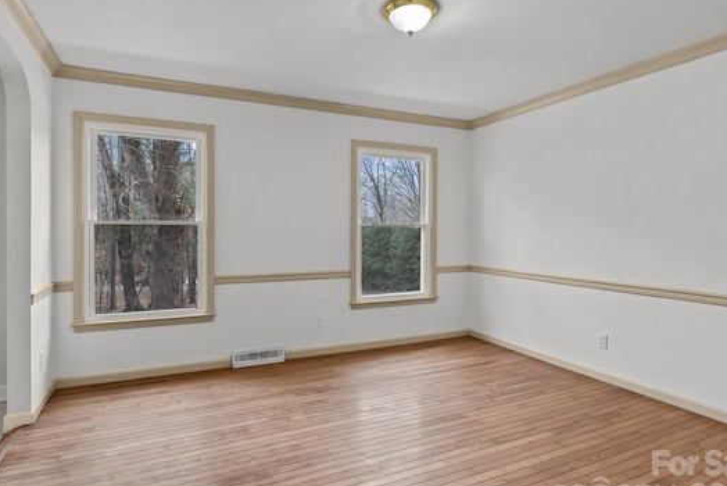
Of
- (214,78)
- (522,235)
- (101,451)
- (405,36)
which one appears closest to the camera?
(101,451)

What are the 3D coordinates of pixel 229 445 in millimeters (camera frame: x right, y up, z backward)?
(-806, -1212, -2672)

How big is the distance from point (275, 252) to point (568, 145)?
116 inches

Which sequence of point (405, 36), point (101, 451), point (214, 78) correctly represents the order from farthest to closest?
point (214, 78)
point (405, 36)
point (101, 451)

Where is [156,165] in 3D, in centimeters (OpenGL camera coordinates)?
(-183, 68, -386)

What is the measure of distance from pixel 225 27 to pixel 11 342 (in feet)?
8.05

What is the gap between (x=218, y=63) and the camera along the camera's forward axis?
3.45m

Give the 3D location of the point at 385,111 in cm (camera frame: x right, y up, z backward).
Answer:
(23, 142, -479)

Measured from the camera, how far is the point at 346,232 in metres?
4.68

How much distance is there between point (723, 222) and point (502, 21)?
6.66 ft

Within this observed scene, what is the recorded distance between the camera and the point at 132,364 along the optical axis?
377 cm

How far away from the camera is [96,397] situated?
3.36 metres

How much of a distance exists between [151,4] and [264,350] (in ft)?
9.75

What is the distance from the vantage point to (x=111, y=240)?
3.74m

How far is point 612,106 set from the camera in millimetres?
3778

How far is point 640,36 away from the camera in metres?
3.04

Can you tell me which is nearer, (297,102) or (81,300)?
(81,300)

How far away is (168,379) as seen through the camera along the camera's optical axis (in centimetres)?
378

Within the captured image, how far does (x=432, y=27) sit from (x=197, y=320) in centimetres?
307

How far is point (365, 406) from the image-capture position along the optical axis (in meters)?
3.27

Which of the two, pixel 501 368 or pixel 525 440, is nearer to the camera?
pixel 525 440

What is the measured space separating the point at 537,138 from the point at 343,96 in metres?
1.99
